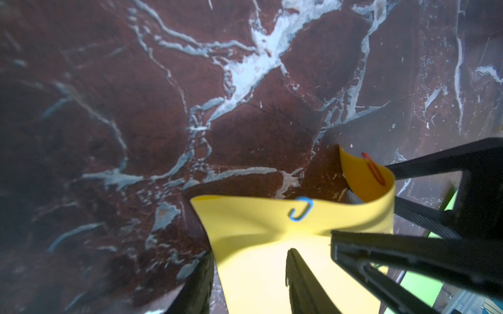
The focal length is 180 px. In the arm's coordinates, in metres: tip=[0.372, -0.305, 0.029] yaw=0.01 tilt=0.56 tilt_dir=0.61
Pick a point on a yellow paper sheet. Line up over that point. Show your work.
Yellow paper sheet: at (258, 225)
Going straight down, the gripper lands at: (245, 247)
Gap right in the picture ≈ 0.008 m
Gap up in the picture ≈ 0.011 m
Picture right, in the arm's axes = (cos(yaw), sin(yaw)) = (cos(0.01), sin(0.01)) = (1.000, 0.010)
Picture up, in the arm's axes = (-sin(yaw), cos(yaw)) = (-0.010, 1.000)
Move = gap right × picture right + gap up × picture up = 0.008 × (1.000, 0.010) + 0.011 × (-0.010, 1.000) = (0.008, 0.011) m
Goal = tip + move = (0.372, -0.305) + (0.008, 0.011) = (0.380, -0.294) m
Length of the move = √(0.008² + 0.011²) = 0.014 m
Lined up before the move (within 0.02 m)? 0.014 < 0.02, so yes
